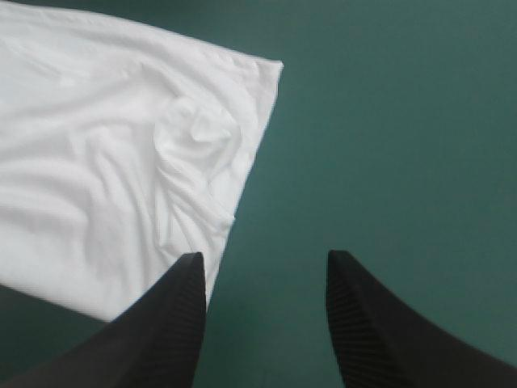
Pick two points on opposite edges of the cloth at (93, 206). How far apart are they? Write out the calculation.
Real size ~ 31.2 cm
Opposite edges: (66, 306), (144, 25)
Size in pixels = sqrt((144 - 66)**2 + (306 - 25)**2) = 292 px
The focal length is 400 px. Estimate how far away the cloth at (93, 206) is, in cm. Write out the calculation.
Depth = focal length * real size / size in pixels = 400 * 31.2 / 292 = 42.7 cm
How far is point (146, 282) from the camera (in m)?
0.378
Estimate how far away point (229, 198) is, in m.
0.411
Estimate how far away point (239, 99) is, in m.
0.447
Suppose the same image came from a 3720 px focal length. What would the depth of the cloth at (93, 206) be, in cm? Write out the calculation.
Depth = focal length * real size / size in pixels = 3720 * 31.2 / 292 = 397.5 cm
